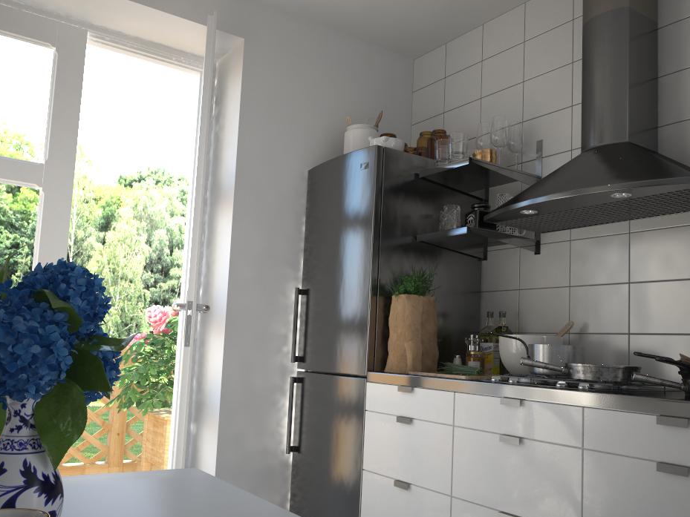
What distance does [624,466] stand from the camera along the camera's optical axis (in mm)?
1708

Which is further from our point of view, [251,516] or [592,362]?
[592,362]

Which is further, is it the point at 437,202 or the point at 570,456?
the point at 437,202

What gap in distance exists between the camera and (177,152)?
1226 cm

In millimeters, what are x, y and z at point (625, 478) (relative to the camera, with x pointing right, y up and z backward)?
(735, -579, -1701)

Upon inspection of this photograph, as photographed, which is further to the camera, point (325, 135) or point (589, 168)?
point (325, 135)

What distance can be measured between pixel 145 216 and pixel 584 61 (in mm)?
10411

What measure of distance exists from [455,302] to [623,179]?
1.10 metres

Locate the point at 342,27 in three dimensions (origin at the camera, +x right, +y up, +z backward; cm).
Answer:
(-1, 119, -344)

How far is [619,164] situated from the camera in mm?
2193

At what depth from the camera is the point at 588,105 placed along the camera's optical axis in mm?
2471

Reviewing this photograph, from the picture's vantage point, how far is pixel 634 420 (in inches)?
66.9

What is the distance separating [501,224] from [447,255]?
1.21ft

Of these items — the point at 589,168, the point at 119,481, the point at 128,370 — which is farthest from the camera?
the point at 128,370

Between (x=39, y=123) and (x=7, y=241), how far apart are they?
82.4 inches

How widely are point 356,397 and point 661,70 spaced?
5.70 feet

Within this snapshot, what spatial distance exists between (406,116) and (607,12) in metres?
1.40

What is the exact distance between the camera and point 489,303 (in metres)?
3.06

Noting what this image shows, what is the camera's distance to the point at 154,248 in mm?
11914

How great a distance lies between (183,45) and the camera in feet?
10.7

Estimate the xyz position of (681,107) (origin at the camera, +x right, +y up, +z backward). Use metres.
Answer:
(1.22, 0.55, -2.40)

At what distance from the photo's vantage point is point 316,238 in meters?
3.12

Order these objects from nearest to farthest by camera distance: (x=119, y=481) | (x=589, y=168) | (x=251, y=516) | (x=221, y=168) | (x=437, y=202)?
(x=251, y=516)
(x=119, y=481)
(x=589, y=168)
(x=437, y=202)
(x=221, y=168)
